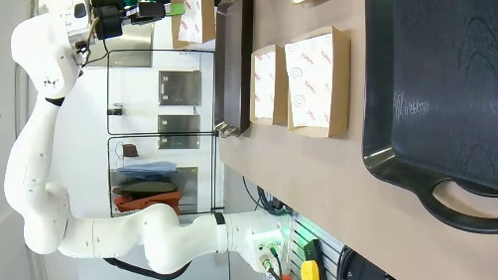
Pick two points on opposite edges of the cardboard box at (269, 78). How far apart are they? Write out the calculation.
True size ≈ 14.9 cm
Opposite edges: (269, 46), (269, 124)
Size in the image = 124 − 46 = 78 px
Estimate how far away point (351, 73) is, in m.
0.420
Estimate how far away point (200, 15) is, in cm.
58.4
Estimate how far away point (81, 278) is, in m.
4.250
